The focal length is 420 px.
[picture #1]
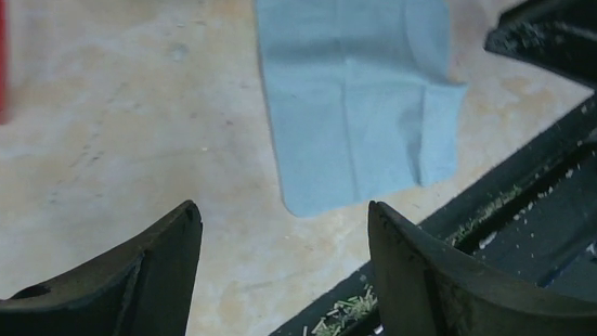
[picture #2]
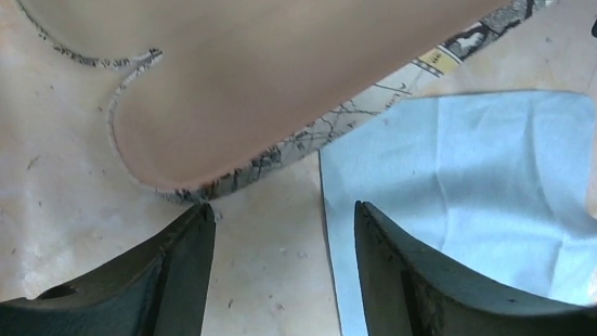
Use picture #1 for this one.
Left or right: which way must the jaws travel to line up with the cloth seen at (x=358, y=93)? Right
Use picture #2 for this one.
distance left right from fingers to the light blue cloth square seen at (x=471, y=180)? Right 3.2 in
